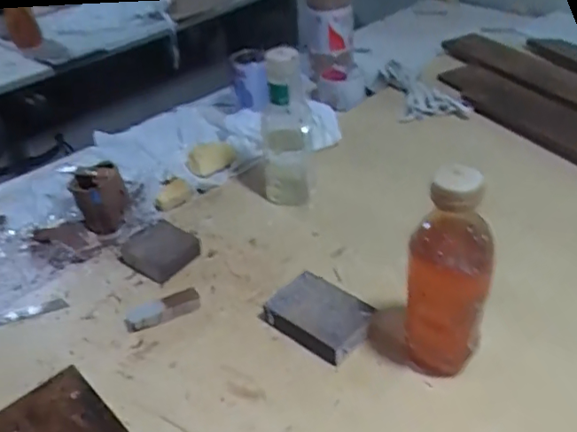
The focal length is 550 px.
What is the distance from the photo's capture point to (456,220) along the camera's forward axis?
431 mm

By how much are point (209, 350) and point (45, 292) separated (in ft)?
0.736

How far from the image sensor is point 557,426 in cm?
47.9

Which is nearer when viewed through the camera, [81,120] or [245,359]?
[245,359]

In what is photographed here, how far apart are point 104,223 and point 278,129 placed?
265 mm

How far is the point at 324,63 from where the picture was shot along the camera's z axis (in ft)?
3.386

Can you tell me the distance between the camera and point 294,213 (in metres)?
0.719

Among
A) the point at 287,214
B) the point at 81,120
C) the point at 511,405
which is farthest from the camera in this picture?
the point at 81,120

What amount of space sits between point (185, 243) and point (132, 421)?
0.230m

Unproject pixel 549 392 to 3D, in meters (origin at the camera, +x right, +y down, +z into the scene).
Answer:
(0.239, 0.162, 0.504)

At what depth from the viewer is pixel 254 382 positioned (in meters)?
0.527

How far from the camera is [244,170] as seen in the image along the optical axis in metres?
0.831

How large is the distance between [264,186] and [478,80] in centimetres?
46.6

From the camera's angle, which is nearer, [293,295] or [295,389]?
[295,389]

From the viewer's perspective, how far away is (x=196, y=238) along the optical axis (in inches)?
26.67

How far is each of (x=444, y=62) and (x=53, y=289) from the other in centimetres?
79.9

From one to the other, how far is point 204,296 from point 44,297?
187 mm

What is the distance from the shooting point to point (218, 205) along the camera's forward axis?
75.7 cm

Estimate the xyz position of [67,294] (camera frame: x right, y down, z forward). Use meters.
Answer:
(-0.251, 0.089, 0.627)

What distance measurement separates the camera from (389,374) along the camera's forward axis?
52.2 centimetres

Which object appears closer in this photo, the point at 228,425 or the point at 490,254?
the point at 490,254

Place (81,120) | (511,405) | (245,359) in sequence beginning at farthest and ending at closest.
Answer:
(81,120)
(245,359)
(511,405)

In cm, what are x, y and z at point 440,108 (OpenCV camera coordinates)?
(25.1, -17.7, 90.8)
